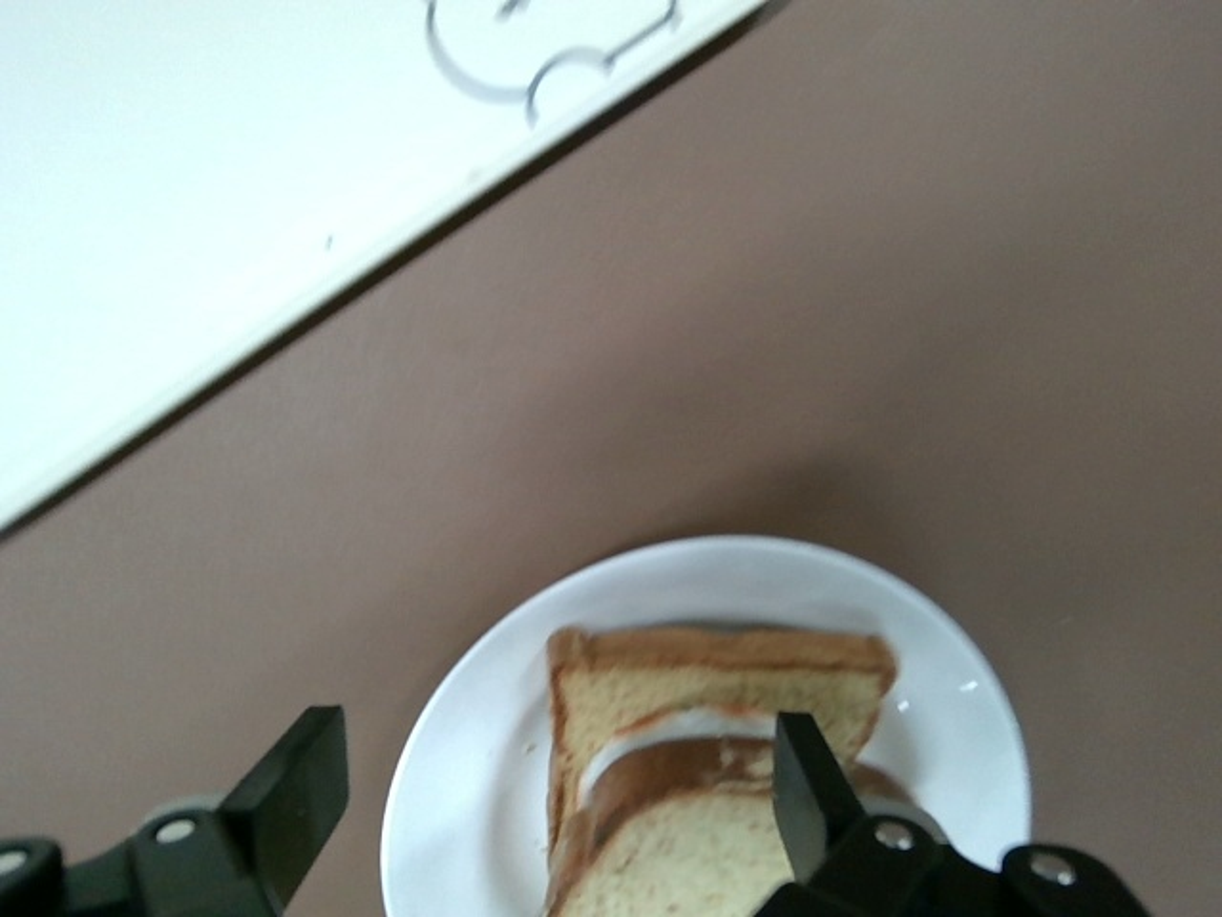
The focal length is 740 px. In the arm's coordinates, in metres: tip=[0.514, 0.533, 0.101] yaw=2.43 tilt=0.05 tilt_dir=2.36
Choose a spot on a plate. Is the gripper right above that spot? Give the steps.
Plate: pixel (464, 830)
Going straight down, the gripper lands at: (569, 617)
Gap right in the picture ≈ -0.038 m
Gap up in the picture ≈ -0.077 m
Picture right, in the arm's axes = (cos(yaw), sin(yaw)) = (cos(2.43), sin(2.43)) = (-0.757, 0.653)
Picture up, in the arm's axes = (-sin(yaw), cos(yaw)) = (-0.653, -0.757)
Move = gap right · picture right + gap up · picture up = -0.038 · (-0.757, 0.653) + (-0.077) · (-0.653, -0.757) = (0.079, 0.033) m
Target = tip + move = (0.514, 0.533) + (0.079, 0.033) = (0.593, 0.566) m
Length of the move = √(0.079² + 0.033²) = 0.086 m
Lined up (within 0.02 m)? 0.086 ≥ 0.02, so no
